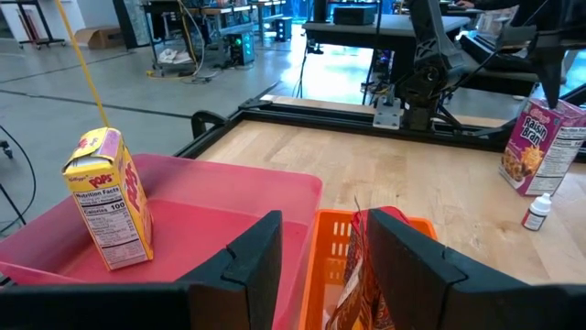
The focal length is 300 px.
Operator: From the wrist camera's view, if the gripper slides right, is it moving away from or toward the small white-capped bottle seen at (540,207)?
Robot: toward
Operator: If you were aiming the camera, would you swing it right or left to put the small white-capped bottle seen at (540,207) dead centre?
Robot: right
